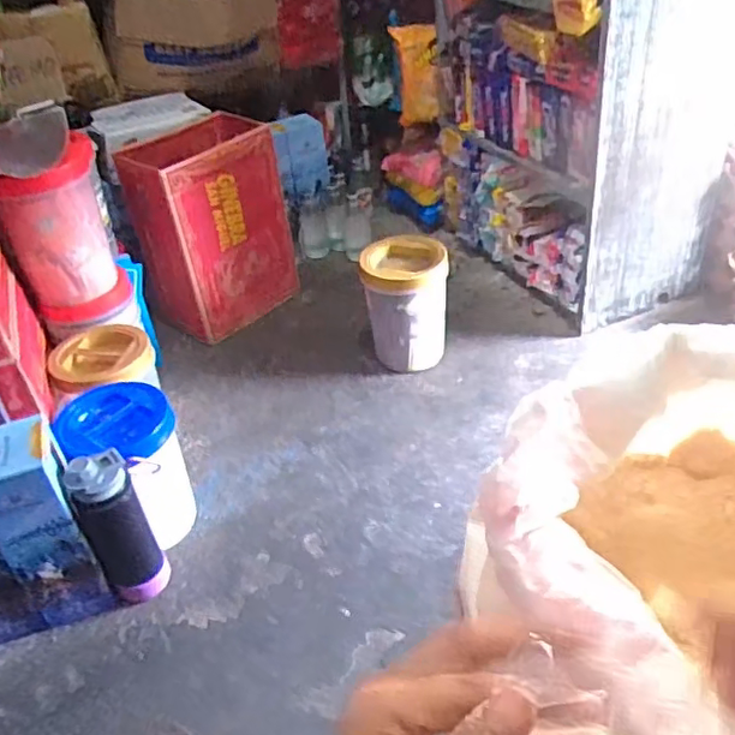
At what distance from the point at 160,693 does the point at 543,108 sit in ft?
3.97

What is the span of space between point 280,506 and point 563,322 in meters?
0.73

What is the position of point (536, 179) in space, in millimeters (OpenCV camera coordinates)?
(358, -399, 1510)

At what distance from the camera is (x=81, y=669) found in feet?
3.29

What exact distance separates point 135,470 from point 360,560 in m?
0.38

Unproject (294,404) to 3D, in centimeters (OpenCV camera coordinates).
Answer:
(-14.6, 7.3, 142.3)

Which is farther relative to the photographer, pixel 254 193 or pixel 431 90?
pixel 431 90

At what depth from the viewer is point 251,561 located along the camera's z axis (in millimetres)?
1135

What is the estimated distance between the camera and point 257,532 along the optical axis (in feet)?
3.86

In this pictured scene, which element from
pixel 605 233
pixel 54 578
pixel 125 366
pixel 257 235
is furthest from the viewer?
pixel 257 235

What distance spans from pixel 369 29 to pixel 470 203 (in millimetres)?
514

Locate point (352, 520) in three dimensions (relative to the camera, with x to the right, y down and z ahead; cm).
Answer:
(-2.5, 25.8, 119.6)

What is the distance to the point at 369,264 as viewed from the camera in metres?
1.37

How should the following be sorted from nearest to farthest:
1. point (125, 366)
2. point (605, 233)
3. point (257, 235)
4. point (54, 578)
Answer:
point (54, 578)
point (125, 366)
point (605, 233)
point (257, 235)

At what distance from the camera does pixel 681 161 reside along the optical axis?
136.4 centimetres

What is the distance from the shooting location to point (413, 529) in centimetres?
115.7

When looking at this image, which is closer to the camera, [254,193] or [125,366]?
[125,366]

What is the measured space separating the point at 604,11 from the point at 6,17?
1.06 m

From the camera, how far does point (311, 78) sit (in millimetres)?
1830

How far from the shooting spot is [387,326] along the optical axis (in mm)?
1416

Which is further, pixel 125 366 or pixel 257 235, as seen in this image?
pixel 257 235

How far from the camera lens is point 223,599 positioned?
1082 mm

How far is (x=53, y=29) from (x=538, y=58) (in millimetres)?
960
